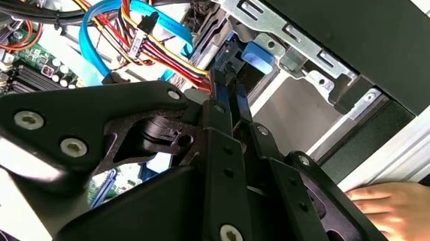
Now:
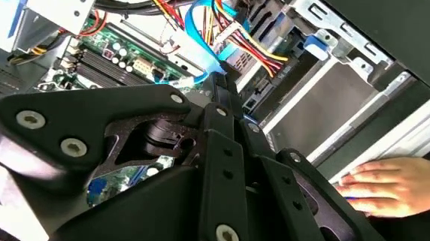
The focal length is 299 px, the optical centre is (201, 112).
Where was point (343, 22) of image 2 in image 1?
[285, 24]
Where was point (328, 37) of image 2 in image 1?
[272, 43]
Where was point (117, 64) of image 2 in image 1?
[58, 82]
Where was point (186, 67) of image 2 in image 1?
hidden
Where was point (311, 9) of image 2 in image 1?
[241, 5]
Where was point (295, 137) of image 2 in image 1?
hidden
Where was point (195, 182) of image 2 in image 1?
on the gripper
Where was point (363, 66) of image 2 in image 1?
[321, 82]
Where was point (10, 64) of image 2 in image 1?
out of view
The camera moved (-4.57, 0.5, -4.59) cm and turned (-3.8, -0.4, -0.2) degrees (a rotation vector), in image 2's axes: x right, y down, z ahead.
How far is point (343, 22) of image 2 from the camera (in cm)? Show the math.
Same point in image 1: (285, 24)
Lens distortion: small
With the camera's turn undone = (285, 24) rotated by (3.8, 0.4, 0.2) degrees = (289, 2)
Parallax in x = 289 - 343 = -54 px
Pixels from centre = 289 - 201 = 88 px
Depth = (focal length * move right - pixels from centre * move ahead) / parallax = (299 * (-4.57) - 88 * (-4.59)) / (-54) = (-1366.43 - (-403.92)) / (-54) = -962.51 / (-54) = 17.8 cm
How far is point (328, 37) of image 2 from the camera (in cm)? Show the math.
Same point in image 1: (272, 43)
Lens distortion: small
With the camera's turn undone = (272, 43) rotated by (3.8, 0.4, 0.2) degrees = (276, 22)
Parallax in x = 276 - 328 = -52 px
Pixels from centre = 276 - 201 = 75 px
Depth = (focal length * move right - pixels from centre * move ahead) / parallax = (299 * (-4.57) - 75 * (-4.59)) / (-52) = (-1366.43 - (-344.25)) / (-52) = -1022.18 / (-52) = 19.7 cm
